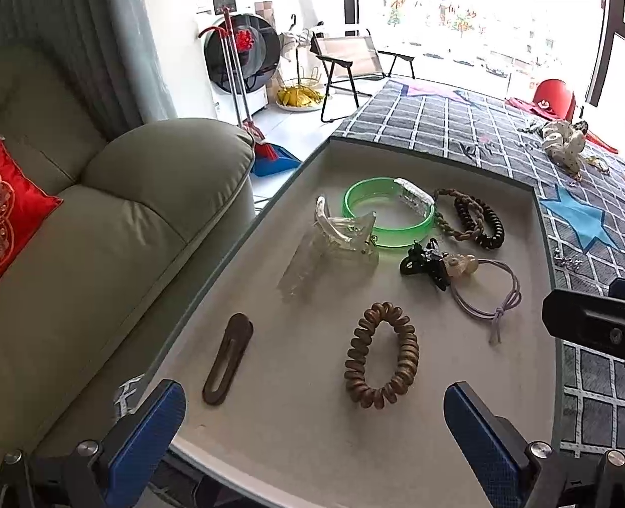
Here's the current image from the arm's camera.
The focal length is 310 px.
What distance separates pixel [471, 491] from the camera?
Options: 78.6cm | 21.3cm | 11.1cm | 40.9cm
11.1cm
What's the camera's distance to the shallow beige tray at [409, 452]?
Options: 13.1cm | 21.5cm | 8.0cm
13.1cm
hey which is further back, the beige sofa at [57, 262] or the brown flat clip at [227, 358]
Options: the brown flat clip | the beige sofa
the beige sofa
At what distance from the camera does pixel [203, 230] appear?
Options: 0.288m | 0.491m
0.491m
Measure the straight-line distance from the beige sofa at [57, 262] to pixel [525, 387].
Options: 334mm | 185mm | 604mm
604mm
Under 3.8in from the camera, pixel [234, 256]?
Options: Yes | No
No
